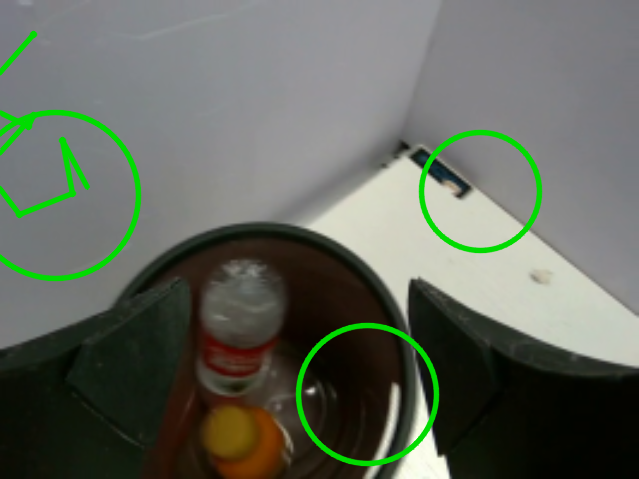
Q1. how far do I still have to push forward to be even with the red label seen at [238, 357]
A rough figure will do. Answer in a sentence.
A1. I'd say 3cm.

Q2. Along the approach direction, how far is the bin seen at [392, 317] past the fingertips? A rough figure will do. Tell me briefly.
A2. Around 4cm to go.

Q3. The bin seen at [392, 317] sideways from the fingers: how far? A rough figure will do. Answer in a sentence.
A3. That's 6cm to the right.

